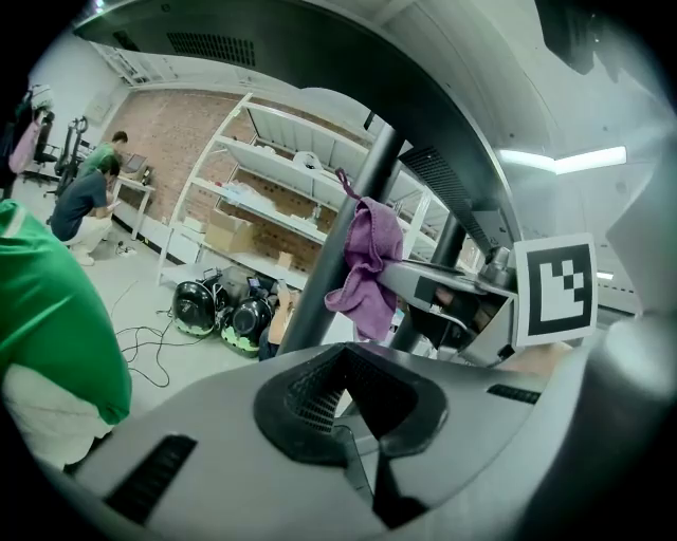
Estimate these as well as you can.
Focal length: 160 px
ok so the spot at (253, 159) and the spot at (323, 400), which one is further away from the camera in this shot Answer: the spot at (253, 159)
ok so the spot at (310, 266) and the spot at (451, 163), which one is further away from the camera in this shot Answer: the spot at (310, 266)
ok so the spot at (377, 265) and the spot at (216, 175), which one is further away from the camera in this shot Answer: the spot at (216, 175)
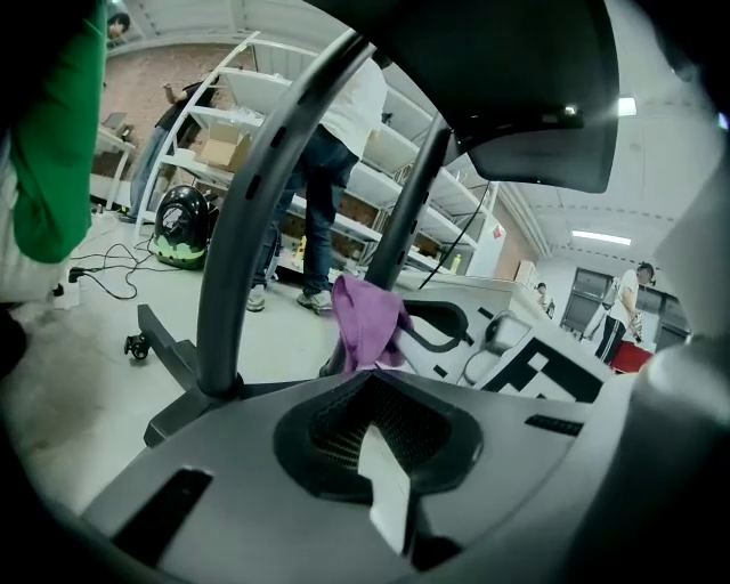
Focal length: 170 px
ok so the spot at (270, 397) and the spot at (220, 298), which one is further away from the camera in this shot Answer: the spot at (220, 298)
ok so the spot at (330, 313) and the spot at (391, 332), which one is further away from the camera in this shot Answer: the spot at (330, 313)
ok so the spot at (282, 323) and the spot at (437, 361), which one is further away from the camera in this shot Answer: the spot at (282, 323)
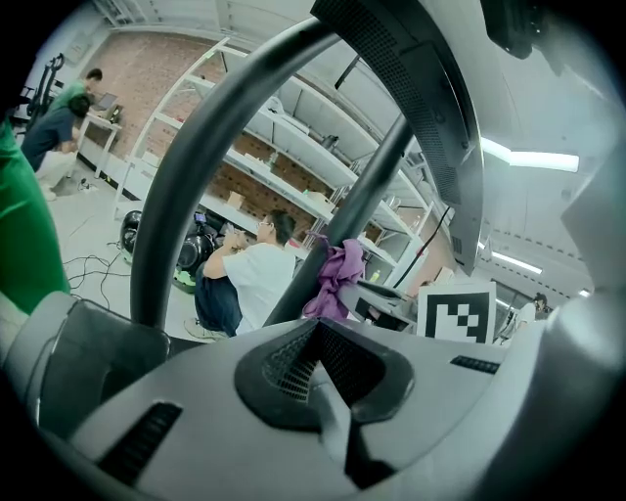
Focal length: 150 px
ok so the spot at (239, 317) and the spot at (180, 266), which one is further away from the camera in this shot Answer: the spot at (180, 266)
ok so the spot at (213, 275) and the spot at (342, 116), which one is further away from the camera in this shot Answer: the spot at (342, 116)
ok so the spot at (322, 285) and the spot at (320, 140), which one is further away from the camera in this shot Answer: the spot at (320, 140)
